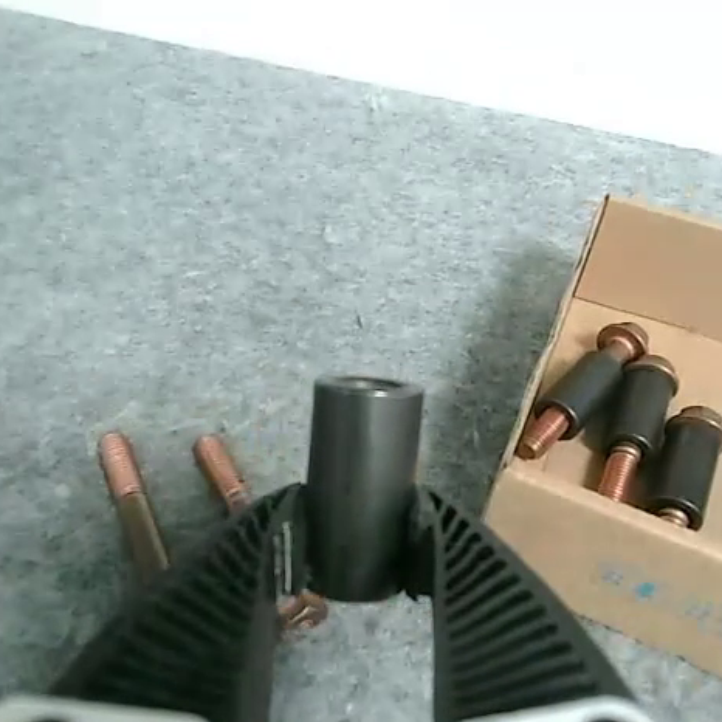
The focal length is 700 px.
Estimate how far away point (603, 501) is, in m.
0.17
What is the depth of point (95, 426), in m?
0.23
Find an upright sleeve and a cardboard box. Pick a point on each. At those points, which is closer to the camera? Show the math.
Upright sleeve: at (363, 456), depth ≈ 11.9 cm
Cardboard box: at (685, 549), depth ≈ 16.7 cm
Depths: 11.9 < 16.7
Closer: upright sleeve
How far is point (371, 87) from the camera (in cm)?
43.4
